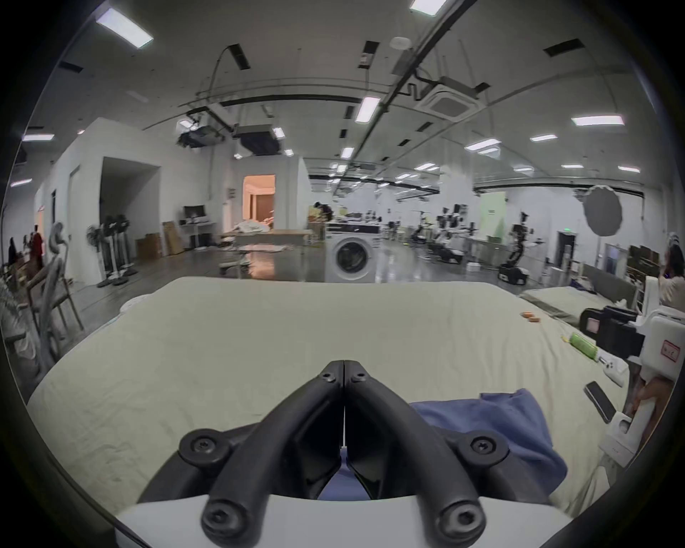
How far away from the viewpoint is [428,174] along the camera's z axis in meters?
7.85

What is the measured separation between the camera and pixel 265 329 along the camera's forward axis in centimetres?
56.2

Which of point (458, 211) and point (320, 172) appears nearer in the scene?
point (458, 211)

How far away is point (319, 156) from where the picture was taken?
813.4 cm

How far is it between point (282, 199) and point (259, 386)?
22.809ft

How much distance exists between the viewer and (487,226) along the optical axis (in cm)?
465.8

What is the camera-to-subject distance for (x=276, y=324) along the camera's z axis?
1.967 ft

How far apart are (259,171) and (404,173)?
5.93 m

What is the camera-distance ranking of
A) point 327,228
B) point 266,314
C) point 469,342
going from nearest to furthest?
point 469,342, point 266,314, point 327,228

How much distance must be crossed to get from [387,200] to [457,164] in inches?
126.64

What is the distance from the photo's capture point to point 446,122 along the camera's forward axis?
5.61m

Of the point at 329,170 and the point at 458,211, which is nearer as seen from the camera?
the point at 458,211

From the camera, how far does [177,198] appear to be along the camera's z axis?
4.11 metres

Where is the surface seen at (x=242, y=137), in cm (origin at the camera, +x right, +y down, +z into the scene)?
(-289.8, -394.7, 448.5)

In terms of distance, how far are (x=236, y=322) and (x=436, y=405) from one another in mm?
598

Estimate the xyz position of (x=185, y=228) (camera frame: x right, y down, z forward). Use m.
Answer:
(-4.566, -1.323, 4.621)

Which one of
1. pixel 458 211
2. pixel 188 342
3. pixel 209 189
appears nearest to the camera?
pixel 188 342

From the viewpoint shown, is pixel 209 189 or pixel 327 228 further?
pixel 209 189

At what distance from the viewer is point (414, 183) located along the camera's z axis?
8019 mm

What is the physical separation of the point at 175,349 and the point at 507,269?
4854 millimetres

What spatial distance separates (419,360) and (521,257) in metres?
4.61

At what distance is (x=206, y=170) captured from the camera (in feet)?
16.55

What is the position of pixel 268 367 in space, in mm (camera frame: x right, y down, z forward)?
(-172, 213, 412)
